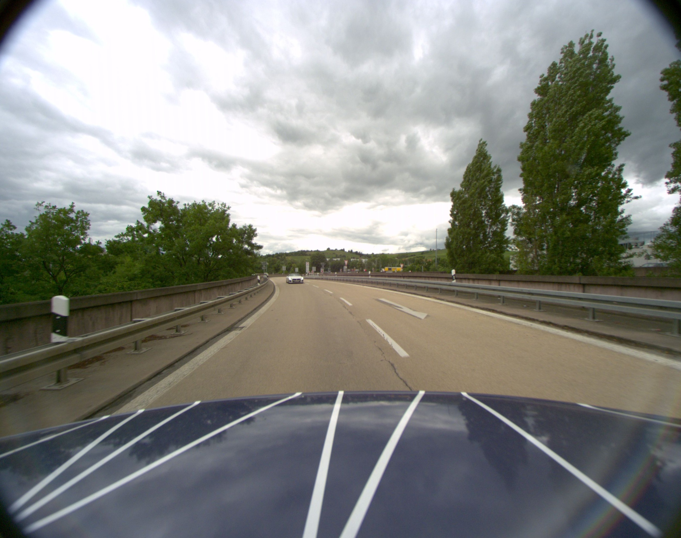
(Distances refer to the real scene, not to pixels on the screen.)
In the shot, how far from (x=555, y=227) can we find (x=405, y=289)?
12.6 metres

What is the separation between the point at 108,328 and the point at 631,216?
992 inches

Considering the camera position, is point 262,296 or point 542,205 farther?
point 542,205

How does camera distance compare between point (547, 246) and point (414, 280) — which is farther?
point (547, 246)

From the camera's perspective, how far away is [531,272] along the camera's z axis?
1796cm

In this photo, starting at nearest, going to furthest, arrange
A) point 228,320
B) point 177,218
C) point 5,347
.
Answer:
point 5,347 < point 228,320 < point 177,218

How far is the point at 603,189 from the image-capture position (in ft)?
49.1

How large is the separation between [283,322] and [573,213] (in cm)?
1963

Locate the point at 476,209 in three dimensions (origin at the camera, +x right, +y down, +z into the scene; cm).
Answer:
(1327, -609, 2348)

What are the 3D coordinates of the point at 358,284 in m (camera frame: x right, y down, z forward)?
(1.68, 1.29, 24.12)

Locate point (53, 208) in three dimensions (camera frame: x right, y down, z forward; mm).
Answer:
(-16674, -3635, 13844)

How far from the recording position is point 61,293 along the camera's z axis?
1440 centimetres

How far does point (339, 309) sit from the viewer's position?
33.4 feet

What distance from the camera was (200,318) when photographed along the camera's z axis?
625cm

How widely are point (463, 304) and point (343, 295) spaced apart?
24.4ft

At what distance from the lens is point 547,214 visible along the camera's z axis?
54.2 feet

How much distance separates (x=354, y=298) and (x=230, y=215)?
61.9ft

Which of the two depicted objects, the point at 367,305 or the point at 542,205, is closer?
the point at 367,305

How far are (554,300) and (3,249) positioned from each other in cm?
2347

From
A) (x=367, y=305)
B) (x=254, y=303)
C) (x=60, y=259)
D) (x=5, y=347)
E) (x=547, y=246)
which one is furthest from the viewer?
(x=547, y=246)

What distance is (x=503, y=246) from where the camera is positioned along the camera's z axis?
78.2 ft

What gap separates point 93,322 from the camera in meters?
4.71

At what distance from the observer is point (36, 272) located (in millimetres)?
12818
